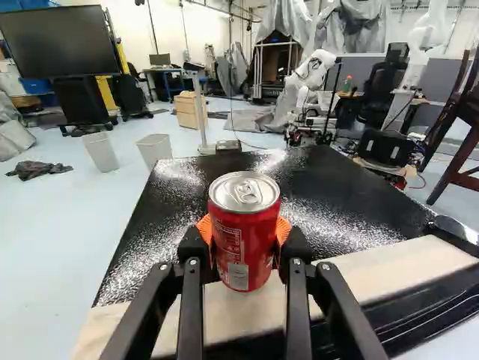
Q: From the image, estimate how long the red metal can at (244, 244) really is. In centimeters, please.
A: Roughly 11 cm at its longest.
